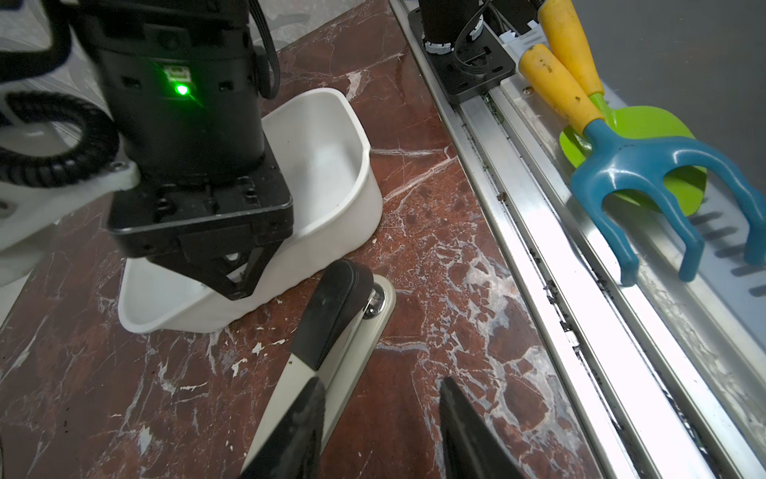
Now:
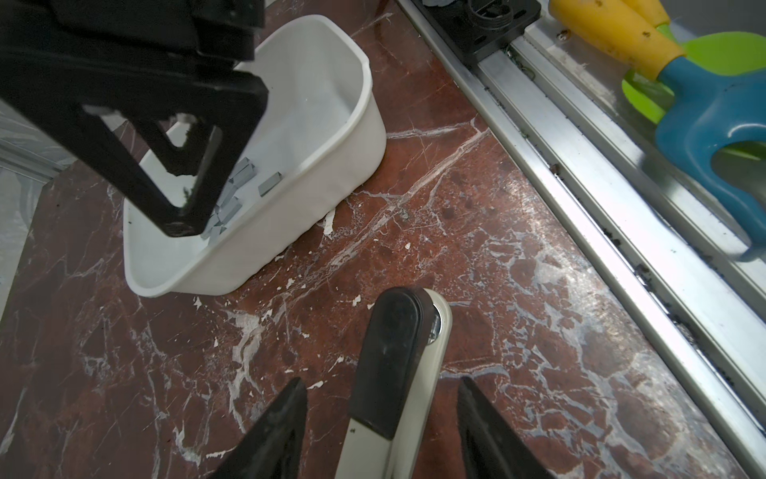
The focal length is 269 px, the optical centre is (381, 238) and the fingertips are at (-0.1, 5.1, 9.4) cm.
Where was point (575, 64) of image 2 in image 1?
[532, 115]
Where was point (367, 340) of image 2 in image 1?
[313, 294]
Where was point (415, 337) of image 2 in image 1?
[348, 295]
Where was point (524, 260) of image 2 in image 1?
[461, 264]
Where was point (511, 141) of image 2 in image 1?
[471, 169]
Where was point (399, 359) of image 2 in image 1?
[333, 310]
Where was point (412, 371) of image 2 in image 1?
[342, 322]
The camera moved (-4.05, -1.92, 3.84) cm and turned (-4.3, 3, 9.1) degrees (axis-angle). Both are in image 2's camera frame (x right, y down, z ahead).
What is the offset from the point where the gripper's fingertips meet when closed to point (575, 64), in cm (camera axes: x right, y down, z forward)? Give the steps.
Match in image 1: (532, 115)
Lens distortion: small
With the camera's turn undone = (532, 115) rotated by (4.3, -3, -9.1) degrees = (497, 71)
Parallax in x = 497 − 575 = -78 px
Pixels from centre = 497 − 381 = 116 px
Depth = (focal length × move right − pixels from centre × move ahead) ÷ parallax = (269 × (-4.05) − 116 × 3.84) ÷ (-78) = (-1089.45 − 445.44) ÷ (-78) = -1534.89 ÷ (-78) = 19.7 cm
Right of the camera ≈ 14.2 cm
Down from the camera ≈ -11.9 cm
Offset = (right, down, depth) − fingertips = (14.2, -11.9, 19.7) − (-0.1, 5.1, 9.4) = (14.3, -17.0, 10.3) cm
Between the fingers? no
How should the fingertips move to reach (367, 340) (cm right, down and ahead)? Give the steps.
Match in image 1: (313, 294)
Lens distortion: small
With the camera's turn undone = (313, 294) rotated by (4.3, -3, -9.1) degrees = (307, 285)
Parallax in x = 307 − 367 = -60 px
Pixels from centre = 307 − 381 = -74 px
Depth = (focal length × move right − pixels from centre × move ahead) ÷ parallax = (269 × (-4.05) − (-74) × 3.84) ÷ (-60) = (-1089.45 − (-284.16)) ÷ (-60) = -805.29 ÷ (-60) = 13.4 cm
Right of the camera ≈ -0.7 cm
Down from the camera ≈ 4.8 cm
Offset = (right, down, depth) − fingertips = (-0.7, 4.8, 13.4) − (-0.1, 5.1, 9.4) = (-0.6, -0.3, 4.0) cm
Between the fingers? no
